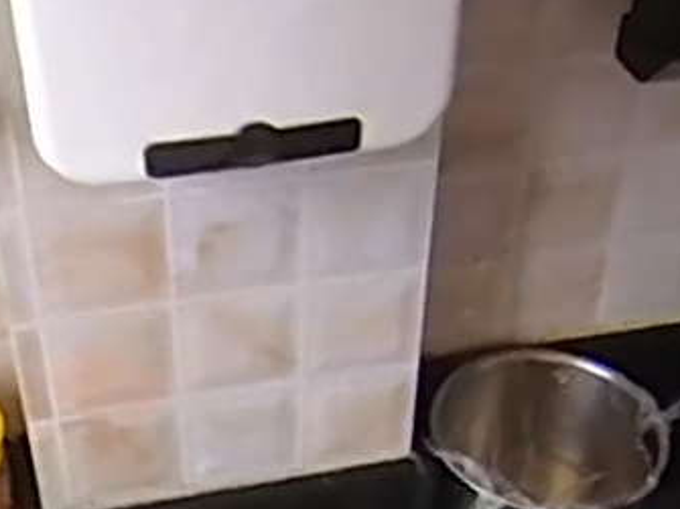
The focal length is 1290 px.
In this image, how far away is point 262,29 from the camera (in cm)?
55.1

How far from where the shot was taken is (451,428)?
88.5 centimetres

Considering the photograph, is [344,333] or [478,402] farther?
[478,402]

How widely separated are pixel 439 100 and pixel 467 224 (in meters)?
0.296

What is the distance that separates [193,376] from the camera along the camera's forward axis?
2.482ft

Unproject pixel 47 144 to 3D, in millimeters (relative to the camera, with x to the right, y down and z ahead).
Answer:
(-129, -48, 566)

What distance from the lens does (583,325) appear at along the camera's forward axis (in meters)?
0.975

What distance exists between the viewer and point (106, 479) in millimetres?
796

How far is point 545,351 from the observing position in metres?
0.941

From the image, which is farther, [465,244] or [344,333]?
[465,244]

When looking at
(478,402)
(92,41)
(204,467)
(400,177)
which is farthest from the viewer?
(478,402)

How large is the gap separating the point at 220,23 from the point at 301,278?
9.09 inches

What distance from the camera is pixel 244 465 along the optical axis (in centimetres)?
81.3

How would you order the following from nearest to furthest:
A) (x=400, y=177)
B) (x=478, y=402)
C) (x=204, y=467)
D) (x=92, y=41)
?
(x=92, y=41) < (x=400, y=177) < (x=204, y=467) < (x=478, y=402)

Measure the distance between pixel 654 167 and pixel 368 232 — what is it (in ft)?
0.882

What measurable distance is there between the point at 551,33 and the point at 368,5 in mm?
293

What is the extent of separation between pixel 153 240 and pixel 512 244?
0.311m

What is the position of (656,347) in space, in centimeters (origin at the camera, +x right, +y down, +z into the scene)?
(24.1, 7.2, 99.3)

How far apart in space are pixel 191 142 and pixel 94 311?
0.600 feet

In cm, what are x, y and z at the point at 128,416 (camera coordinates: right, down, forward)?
(-12.9, 9.9, 77.5)

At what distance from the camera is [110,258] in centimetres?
70.3

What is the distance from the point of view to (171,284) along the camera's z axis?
0.721 metres

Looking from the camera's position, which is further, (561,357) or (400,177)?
(561,357)
